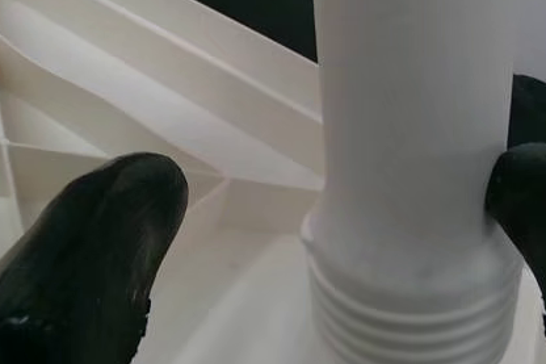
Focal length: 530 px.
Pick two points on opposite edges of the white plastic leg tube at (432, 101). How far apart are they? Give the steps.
Physical size: about 3.2 cm
Edge pixels: (323, 101), (508, 101)
Apparent size = 508 - 323 = 185 px
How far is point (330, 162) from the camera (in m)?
0.101
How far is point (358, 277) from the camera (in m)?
0.097
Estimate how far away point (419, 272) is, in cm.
9.3
